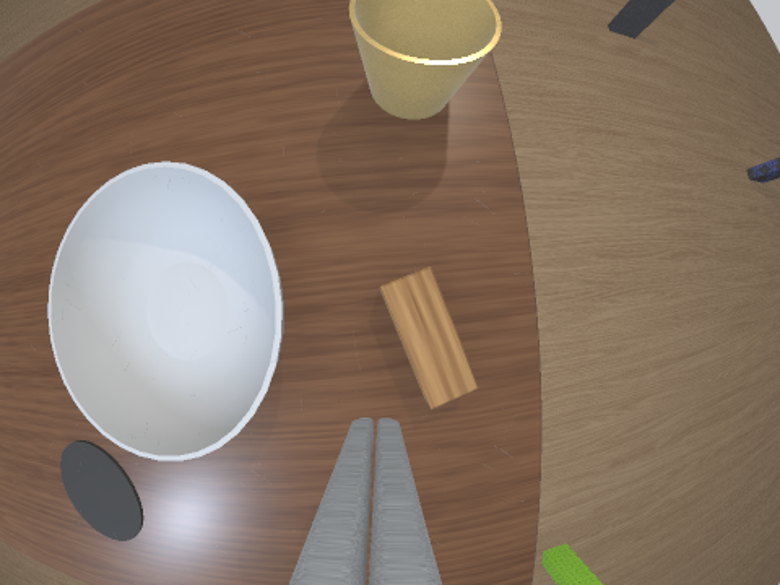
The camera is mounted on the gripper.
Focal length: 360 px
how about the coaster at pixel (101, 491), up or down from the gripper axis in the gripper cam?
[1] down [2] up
[1] down
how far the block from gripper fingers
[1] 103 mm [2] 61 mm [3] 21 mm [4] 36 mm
[1] 103 mm
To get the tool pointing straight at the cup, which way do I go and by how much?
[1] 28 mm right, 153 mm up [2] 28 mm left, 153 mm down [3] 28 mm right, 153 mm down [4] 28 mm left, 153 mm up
[1] 28 mm right, 153 mm up
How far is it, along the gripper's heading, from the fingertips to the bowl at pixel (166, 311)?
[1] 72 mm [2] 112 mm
[2] 112 mm
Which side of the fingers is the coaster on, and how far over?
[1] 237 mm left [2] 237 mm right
[1] 237 mm left
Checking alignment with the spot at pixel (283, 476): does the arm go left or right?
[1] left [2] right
[1] left
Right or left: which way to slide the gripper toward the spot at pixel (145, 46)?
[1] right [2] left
[2] left
